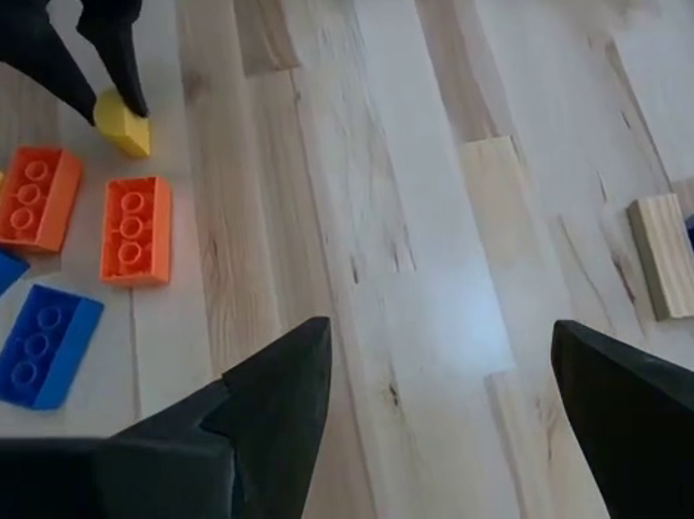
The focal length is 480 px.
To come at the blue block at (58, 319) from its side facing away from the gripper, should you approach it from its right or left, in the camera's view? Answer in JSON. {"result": "left"}
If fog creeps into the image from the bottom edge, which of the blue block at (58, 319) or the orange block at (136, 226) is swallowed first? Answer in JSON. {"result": "the blue block"}
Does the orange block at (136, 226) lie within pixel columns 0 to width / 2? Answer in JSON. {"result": "yes"}
